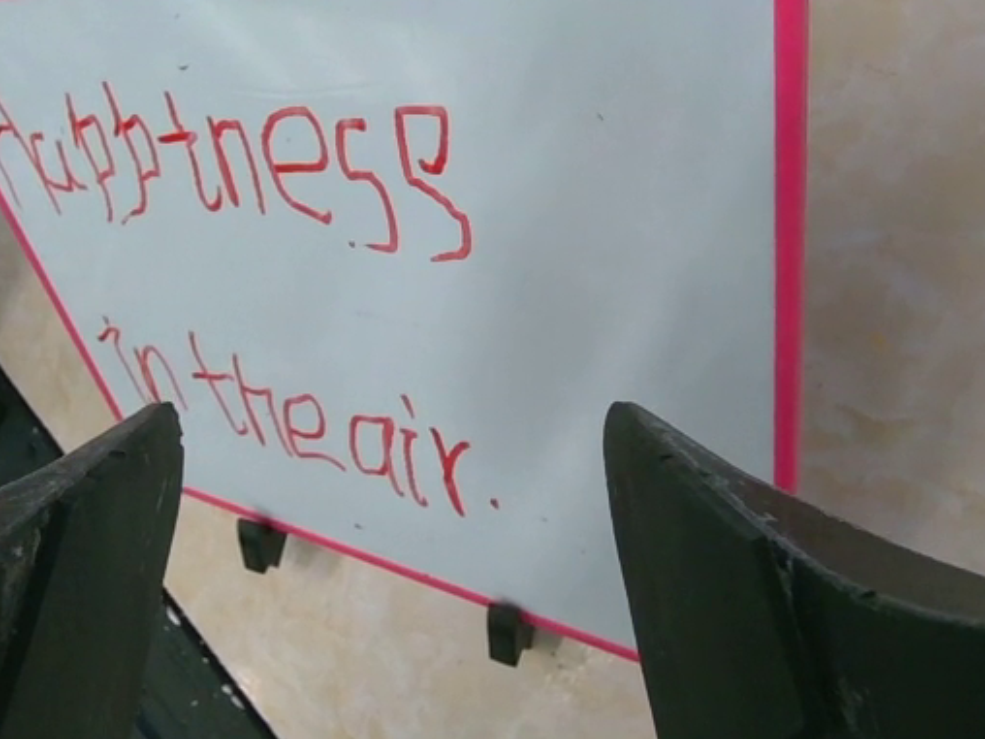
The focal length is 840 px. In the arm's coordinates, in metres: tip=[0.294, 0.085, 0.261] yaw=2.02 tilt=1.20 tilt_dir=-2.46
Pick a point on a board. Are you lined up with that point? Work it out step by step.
Board: at (390, 156)
Where the gripper would land if lowered straight down: (694, 491)
Error right in the picture: about -0.042 m
Error up in the picture: about 0.089 m
Picture right, in the arm's axes = (cos(yaw), sin(yaw)) = (cos(2.02), sin(2.02)) = (-0.434, 0.901)
Picture up, in the arm's axes = (-sin(yaw), cos(yaw)) = (-0.901, -0.434)
Move = error right * picture right + error up * picture up = -0.042 * (-0.434, 0.901) + 0.089 * (-0.901, -0.434) = (-0.062, -0.076) m
Goal = tip + move = (0.294, 0.085) + (-0.062, -0.076) = (0.232, 0.009) m
Length of the move = sqrt((-0.062)^2 + (-0.076)^2) = 0.098 m
Lined up (within 0.02 m)? 0.098 >= 0.02, so no
